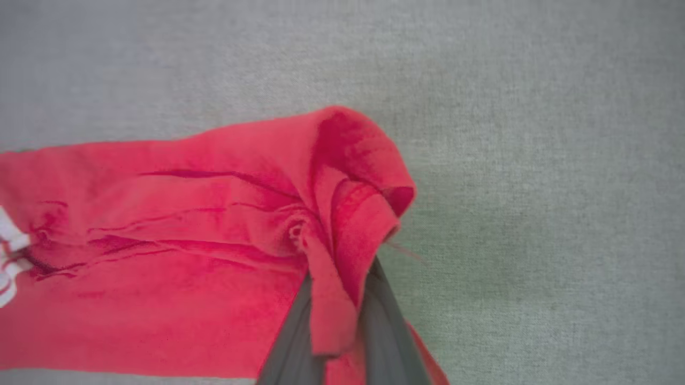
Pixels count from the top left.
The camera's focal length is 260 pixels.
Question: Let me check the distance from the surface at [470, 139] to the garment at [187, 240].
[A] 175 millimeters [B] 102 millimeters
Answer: [A]

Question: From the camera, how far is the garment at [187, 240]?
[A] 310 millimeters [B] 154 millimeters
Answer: [B]

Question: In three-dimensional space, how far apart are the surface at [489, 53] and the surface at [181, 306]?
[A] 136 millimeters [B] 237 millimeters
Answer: [B]

